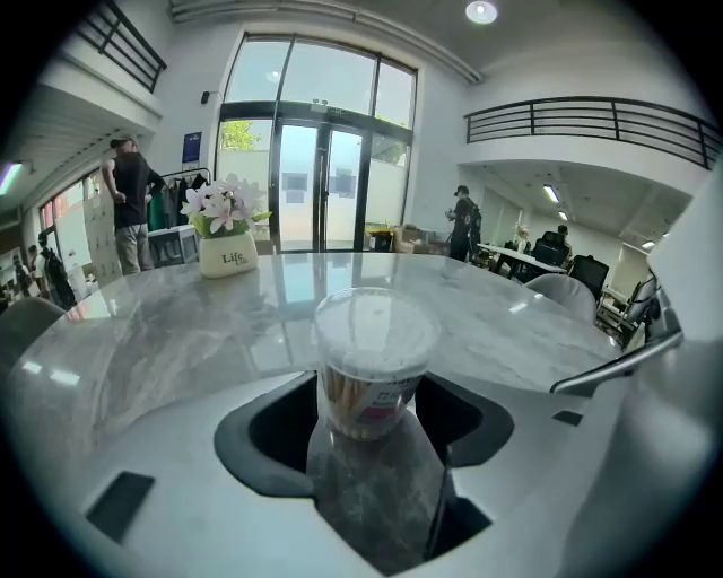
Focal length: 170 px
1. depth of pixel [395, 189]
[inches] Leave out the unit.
124.6
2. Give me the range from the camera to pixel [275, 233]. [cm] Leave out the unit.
260.0
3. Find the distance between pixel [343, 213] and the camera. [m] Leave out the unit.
2.943
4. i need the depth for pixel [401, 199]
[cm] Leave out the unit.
330.0
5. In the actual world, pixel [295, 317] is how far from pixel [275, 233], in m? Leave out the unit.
2.963
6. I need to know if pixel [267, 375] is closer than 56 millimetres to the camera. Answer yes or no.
No.
